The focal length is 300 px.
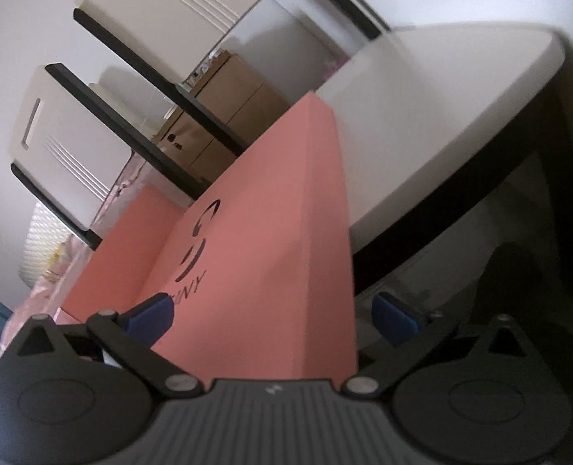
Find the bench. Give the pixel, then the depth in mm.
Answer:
[444, 122], 160 mm

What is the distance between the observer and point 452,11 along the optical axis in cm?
20.8

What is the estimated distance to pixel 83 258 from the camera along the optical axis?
26.03 inches

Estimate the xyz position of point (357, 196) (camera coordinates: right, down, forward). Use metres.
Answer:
(0.045, -0.023, 0.189)

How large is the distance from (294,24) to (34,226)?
1.97 meters

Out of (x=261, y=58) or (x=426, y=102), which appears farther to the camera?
(x=261, y=58)

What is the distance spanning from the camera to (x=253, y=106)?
95.2 centimetres

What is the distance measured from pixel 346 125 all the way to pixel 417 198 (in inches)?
5.56

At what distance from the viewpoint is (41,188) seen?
1.934 ft

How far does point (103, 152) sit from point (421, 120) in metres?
0.60

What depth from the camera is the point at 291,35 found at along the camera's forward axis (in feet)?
3.80

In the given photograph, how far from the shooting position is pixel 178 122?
94.2 cm

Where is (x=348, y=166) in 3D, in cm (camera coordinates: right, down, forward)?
(4.7, -4.9, 22.4)

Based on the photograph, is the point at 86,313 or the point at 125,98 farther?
the point at 125,98

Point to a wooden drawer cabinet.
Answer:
[223,110]

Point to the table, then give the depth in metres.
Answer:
(444,94), 0.177 metres

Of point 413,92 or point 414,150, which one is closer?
point 414,150

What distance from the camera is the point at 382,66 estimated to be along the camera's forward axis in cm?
30.6

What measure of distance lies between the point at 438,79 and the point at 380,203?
12.3 centimetres

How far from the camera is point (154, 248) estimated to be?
0.45m
